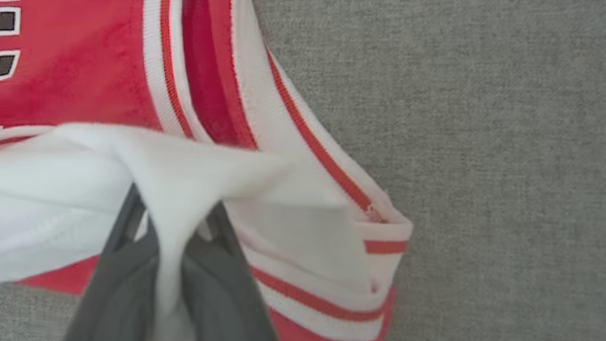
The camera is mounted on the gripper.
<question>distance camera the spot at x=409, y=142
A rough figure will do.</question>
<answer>About 151 mm.</answer>
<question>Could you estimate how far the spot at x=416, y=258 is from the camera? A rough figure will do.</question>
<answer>About 147 mm.</answer>
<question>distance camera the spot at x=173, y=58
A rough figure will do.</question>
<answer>About 147 mm.</answer>
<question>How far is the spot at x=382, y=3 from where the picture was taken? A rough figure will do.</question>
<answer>About 158 mm.</answer>
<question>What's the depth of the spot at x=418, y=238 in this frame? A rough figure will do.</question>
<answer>About 148 mm.</answer>
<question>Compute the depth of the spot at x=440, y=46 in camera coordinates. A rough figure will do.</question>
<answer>About 154 mm.</answer>
